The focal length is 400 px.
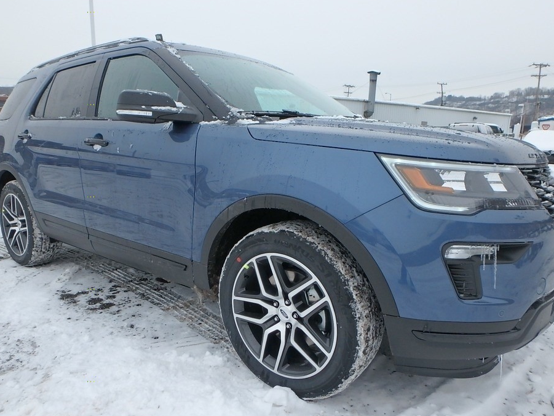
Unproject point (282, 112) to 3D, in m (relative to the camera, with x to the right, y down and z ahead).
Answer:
(0.03, -0.58, 2.47)

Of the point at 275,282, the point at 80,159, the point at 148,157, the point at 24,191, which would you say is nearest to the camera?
the point at 275,282

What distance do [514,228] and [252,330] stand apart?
52.2 inches

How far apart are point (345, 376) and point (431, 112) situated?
36275 millimetres

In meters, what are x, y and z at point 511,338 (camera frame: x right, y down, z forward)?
(0.93, 0.51, 1.56)

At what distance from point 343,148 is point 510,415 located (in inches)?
57.7

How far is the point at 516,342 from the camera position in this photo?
1.57 metres

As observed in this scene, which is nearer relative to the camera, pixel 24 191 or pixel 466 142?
pixel 466 142

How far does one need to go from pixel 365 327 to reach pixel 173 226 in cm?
125

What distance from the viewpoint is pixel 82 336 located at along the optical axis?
2479mm

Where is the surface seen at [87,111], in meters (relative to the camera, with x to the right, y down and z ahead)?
(-1.41, -0.72, 3.01)

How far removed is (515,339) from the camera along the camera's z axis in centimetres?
156

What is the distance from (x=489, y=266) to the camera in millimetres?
1510

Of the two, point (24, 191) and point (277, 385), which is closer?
point (277, 385)

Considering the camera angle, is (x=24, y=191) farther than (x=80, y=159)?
Yes

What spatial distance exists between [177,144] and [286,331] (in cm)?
119

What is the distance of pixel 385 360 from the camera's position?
7.69ft

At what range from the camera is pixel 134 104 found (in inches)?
84.2

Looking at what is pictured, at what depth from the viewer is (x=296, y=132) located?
6.20ft

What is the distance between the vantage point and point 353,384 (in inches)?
82.2

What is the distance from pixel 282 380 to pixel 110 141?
6.08 feet

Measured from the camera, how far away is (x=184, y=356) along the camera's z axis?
7.38ft

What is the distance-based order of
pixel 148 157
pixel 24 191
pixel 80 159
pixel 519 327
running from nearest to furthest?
pixel 519 327, pixel 148 157, pixel 80 159, pixel 24 191
